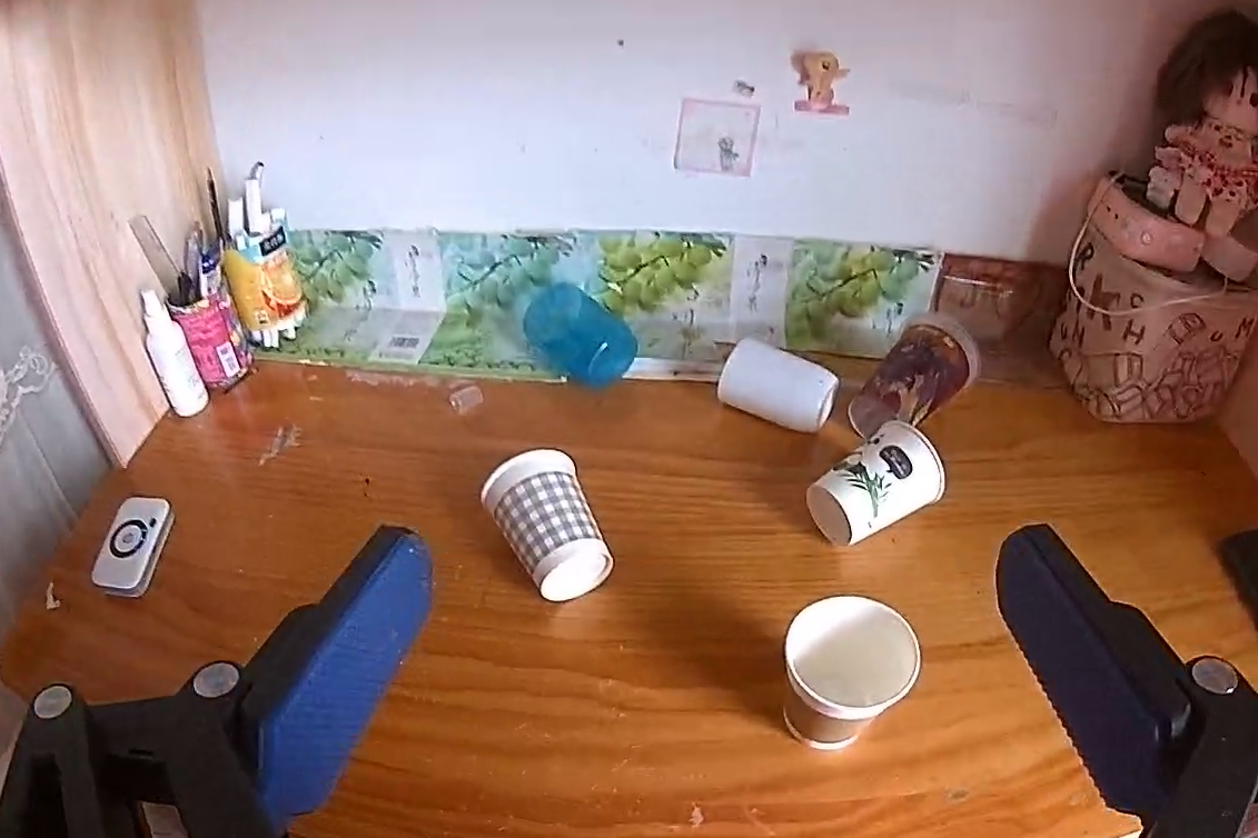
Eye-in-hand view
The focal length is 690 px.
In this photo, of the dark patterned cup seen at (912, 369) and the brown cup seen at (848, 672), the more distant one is the dark patterned cup.
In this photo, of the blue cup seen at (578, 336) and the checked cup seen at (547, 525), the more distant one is the blue cup.
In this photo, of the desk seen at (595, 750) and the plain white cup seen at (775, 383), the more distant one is the plain white cup.
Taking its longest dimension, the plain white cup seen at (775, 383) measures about 0.10 meters.
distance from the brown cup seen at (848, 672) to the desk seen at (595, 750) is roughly 0.15 meters
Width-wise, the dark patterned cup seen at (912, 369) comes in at 0.07 meters.
